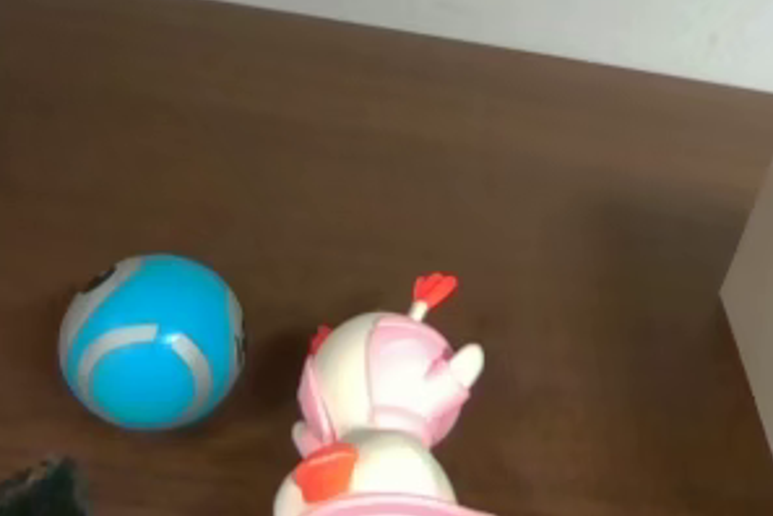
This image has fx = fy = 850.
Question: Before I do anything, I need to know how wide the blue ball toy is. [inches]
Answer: I'd say 2.1 inches.

